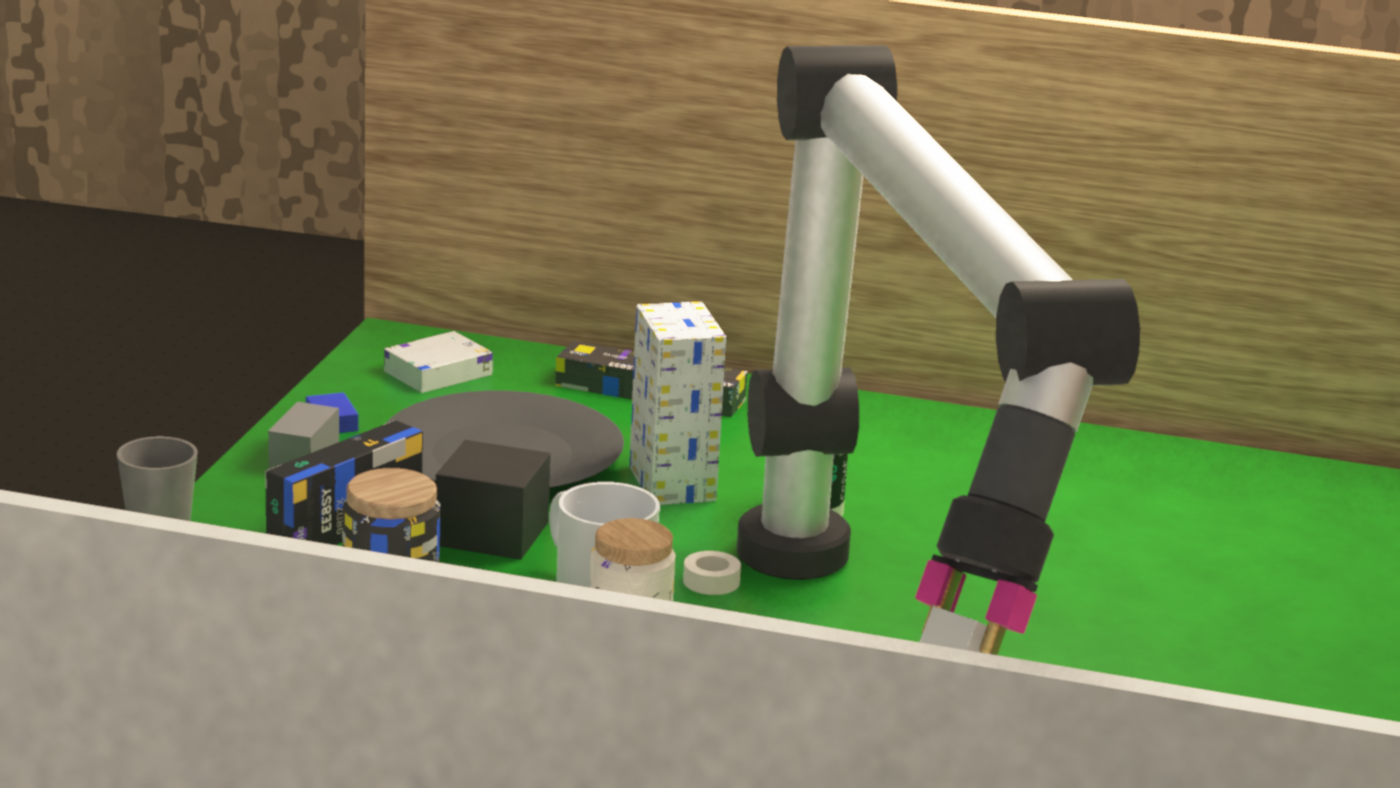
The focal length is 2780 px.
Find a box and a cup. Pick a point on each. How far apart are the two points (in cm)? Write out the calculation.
Box: pixel (438, 361), depth ≈ 300.0 cm
Cup: pixel (158, 476), depth ≈ 254.5 cm
Difference in the image plane ≈ 24.0 cm
Depth difference = 300.0 - 254.5 = 45.5 cm
Total distance = sqrt(difference in the image plane^2 + depth difference^2) = sqrt(24.0^2 + 45.5^2) = 51.4 cm
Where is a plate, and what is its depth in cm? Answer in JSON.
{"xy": [518, 425], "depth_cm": 291.3}
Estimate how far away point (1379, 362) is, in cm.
291.9
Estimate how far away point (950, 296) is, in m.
3.013
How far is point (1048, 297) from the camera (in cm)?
211.2
